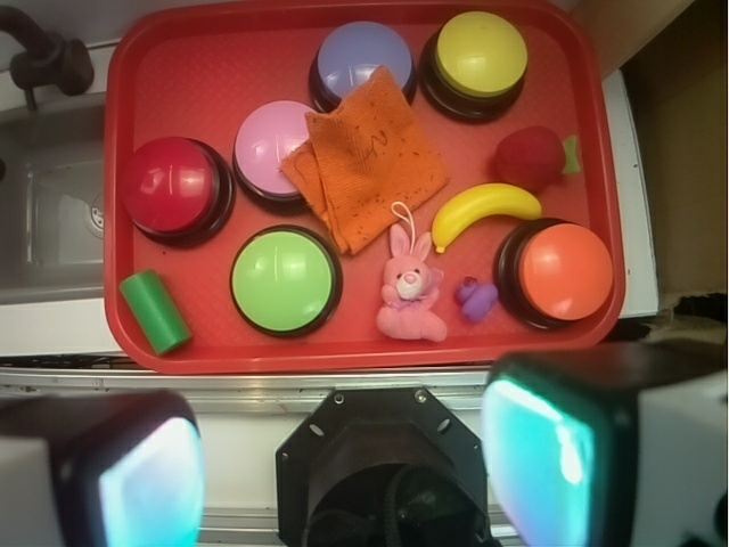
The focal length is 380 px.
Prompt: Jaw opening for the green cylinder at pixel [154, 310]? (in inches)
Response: 1 in

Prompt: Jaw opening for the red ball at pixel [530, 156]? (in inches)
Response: 2 in

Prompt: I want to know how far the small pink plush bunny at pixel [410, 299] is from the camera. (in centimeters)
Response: 27 cm

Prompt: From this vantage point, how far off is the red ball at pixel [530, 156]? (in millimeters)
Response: 273 mm

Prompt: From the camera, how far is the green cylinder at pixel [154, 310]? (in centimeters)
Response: 27 cm

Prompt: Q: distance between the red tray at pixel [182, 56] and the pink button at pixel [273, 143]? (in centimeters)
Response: 14 cm

